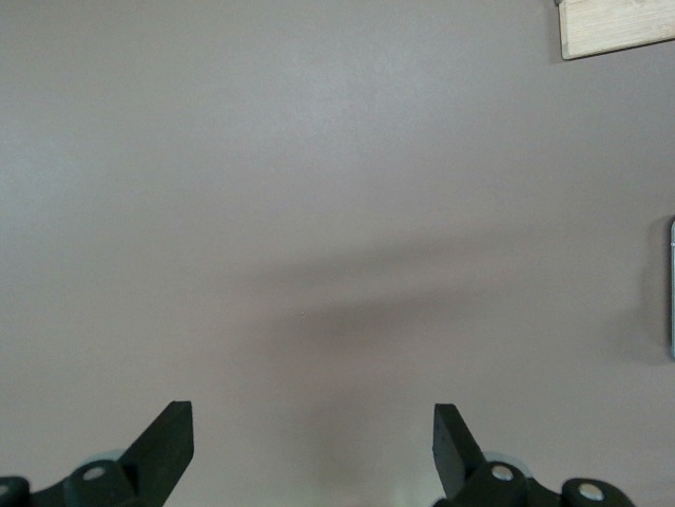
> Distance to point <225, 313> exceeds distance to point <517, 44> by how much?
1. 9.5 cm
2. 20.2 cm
1
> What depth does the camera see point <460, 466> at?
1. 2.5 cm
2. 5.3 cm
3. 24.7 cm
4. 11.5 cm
4
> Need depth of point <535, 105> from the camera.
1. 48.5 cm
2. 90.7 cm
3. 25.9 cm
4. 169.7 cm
1
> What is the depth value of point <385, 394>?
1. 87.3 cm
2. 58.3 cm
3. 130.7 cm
2
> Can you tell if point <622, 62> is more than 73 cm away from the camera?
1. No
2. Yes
1
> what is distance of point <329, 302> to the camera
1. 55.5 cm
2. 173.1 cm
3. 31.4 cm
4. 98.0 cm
1
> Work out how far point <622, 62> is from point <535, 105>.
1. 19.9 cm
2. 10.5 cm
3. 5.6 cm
2
